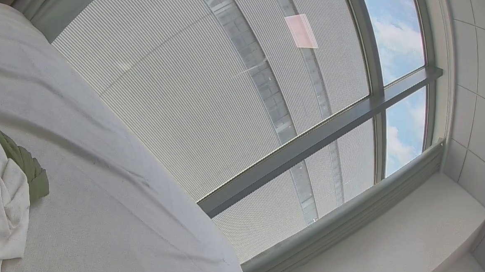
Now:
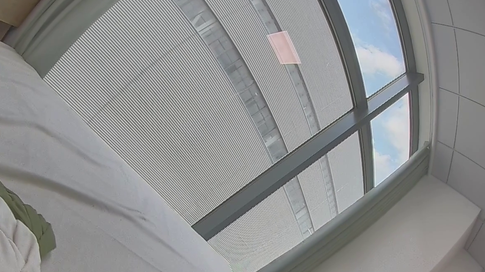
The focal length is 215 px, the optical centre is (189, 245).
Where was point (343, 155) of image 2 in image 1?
[355, 144]
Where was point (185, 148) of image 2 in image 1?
[193, 122]
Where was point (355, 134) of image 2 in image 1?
[369, 122]
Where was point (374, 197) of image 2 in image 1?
[382, 189]
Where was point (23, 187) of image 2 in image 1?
[21, 135]
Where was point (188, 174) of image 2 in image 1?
[195, 150]
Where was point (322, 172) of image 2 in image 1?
[332, 161]
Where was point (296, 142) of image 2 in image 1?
[307, 127]
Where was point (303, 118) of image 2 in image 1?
[316, 106]
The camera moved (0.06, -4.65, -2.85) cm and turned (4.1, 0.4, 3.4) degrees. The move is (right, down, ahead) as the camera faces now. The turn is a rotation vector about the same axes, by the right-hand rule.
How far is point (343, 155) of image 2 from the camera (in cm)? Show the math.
In image 1: (355, 144)
Lens distortion: too large to triangulate
Depth ≈ 144.5 cm
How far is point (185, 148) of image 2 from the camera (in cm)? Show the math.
In image 1: (193, 122)
Lens distortion: too large to triangulate
Depth ≈ 119.8 cm
